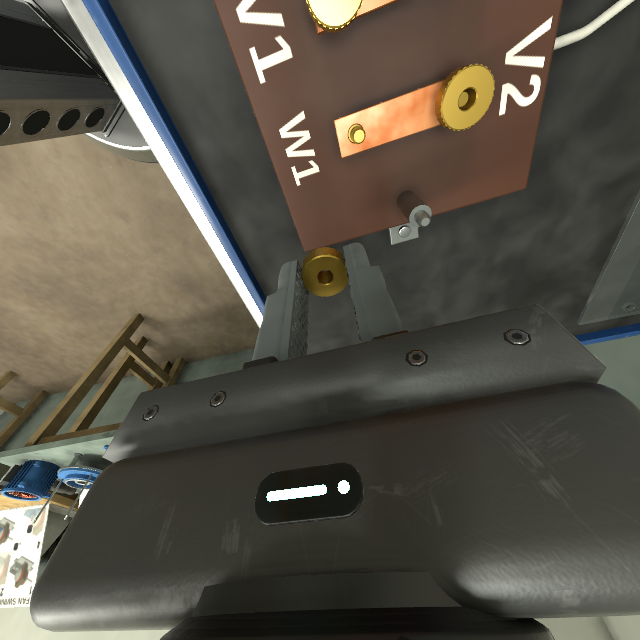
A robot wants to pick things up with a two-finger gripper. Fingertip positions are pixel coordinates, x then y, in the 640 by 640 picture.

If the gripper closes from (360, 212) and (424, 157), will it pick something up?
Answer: No

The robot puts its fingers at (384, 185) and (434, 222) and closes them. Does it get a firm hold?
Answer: Yes

